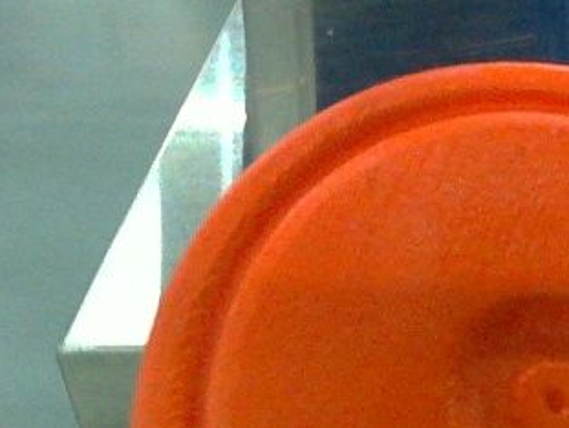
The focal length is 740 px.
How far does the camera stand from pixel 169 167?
0.273 meters

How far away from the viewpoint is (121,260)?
0.749 ft

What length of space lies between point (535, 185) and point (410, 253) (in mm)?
14

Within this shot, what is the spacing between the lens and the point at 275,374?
7.0 centimetres

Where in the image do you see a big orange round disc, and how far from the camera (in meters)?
[547, 361], 0.069 meters

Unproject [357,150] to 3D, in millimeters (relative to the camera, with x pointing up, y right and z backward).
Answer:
(6, 7, -74)

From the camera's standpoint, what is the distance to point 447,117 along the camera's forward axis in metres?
0.073

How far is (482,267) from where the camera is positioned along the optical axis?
0.229ft

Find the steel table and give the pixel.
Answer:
(193,196)

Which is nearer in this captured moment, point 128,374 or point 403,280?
point 403,280

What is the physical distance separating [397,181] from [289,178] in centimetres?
1.1

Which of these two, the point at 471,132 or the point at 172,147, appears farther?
the point at 172,147

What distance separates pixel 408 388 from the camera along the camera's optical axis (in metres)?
0.069

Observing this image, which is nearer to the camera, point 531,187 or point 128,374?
point 531,187

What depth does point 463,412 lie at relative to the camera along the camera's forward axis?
0.226 ft

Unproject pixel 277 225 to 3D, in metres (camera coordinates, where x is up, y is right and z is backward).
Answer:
(-0.001, -0.001, -0.073)

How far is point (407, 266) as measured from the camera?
7.1 cm

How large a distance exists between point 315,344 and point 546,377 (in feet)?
0.073
